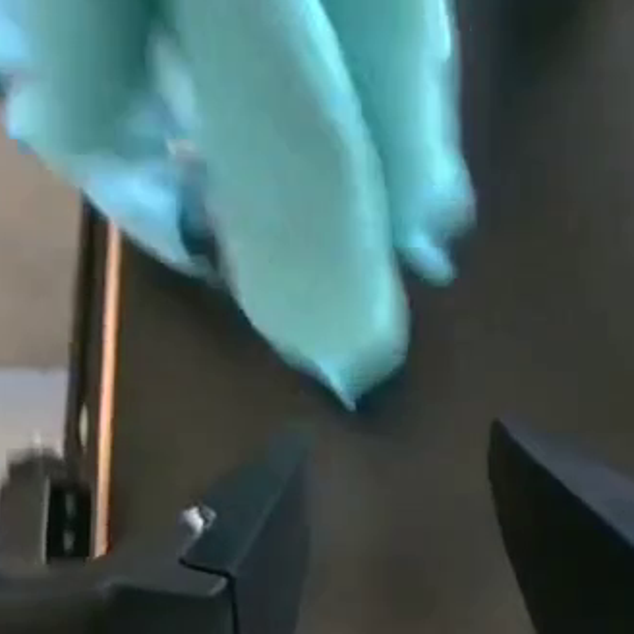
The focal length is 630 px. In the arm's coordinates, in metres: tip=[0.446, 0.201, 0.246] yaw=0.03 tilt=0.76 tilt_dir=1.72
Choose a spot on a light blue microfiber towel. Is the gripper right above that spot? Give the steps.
Light blue microfiber towel: at (234, 132)
Spot straight below the gripper: (427, 555)
Error right in the picture: about -0.075 m
Error up in the picture: about 0.161 m
Picture right, in the arm's axes = (cos(yaw), sin(yaw)) = (cos(0.03), sin(0.03)) = (1.000, 0.030)
Picture up, in the arm's axes = (-sin(yaw), cos(yaw)) = (-0.030, 1.000)
Move = error right * picture right + error up * picture up = -0.075 * (1.000, 0.030) + 0.161 * (-0.030, 1.000) = (-0.080, 0.159) m
New position = tip + move = (0.446, 0.201) + (-0.080, 0.159) = (0.366, 0.360) m
Distance to move = sqrt((-0.080)^2 + 0.159^2) = 0.178 m
Lined up (within 0.02 m)? 0.178 >= 0.02, so no
